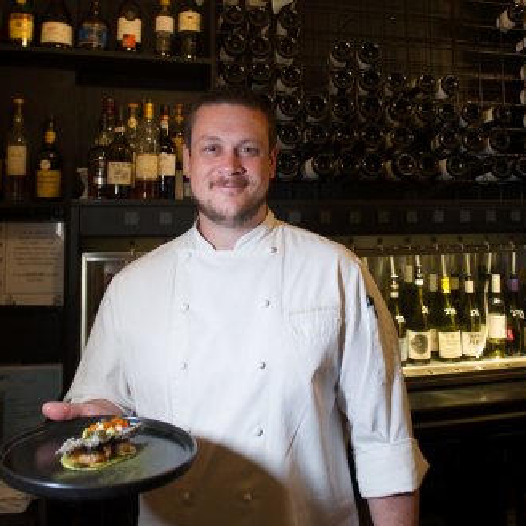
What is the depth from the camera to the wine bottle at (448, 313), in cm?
223.9
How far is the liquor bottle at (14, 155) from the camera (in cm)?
188.7
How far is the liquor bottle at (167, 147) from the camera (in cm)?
191.1
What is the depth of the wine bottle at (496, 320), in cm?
222.7
